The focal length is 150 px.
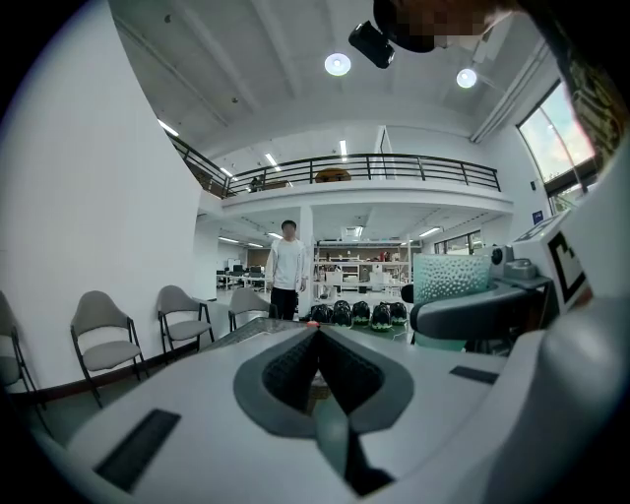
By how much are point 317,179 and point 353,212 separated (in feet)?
4.25

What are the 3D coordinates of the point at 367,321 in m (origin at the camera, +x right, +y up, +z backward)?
(0.913, -1.238, -2.391)

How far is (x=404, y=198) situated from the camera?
257.9 cm

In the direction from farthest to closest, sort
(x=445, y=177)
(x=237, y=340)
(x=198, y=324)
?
(x=445, y=177), (x=198, y=324), (x=237, y=340)

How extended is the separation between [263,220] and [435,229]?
550.5 centimetres

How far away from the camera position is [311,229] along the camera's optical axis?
9.817ft

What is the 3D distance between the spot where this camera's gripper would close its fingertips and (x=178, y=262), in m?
1.89

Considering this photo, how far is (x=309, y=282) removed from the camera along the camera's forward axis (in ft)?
9.34

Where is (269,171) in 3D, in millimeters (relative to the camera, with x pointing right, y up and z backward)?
(-1296, 2221, -3761)

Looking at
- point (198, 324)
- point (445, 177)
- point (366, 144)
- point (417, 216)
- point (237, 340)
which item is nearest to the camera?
point (237, 340)

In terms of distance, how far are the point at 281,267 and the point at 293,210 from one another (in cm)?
177.9

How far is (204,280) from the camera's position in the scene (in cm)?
420.1

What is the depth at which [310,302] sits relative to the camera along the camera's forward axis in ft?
9.28

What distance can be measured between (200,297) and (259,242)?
3.31 metres

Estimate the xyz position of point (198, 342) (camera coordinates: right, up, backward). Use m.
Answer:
(-1.345, -1.046, -1.281)

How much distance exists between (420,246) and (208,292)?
9.13m

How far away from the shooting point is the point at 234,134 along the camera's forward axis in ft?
12.70

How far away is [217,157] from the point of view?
4.21 m

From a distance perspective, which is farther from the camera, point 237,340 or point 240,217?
point 240,217

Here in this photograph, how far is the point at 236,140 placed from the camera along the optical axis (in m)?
3.85

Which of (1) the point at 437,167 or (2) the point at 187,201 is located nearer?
(2) the point at 187,201

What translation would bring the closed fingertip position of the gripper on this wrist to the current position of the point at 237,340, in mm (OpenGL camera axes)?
(-443, -444, -591)

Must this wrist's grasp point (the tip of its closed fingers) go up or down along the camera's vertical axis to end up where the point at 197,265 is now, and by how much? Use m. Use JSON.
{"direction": "down", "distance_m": 0.397}

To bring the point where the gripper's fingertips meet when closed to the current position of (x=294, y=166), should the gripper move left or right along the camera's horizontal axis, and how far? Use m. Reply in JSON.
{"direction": "left", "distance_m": 0.557}

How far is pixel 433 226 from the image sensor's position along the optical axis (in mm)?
4220

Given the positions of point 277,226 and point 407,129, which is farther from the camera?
point 277,226

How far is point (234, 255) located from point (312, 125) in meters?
6.18
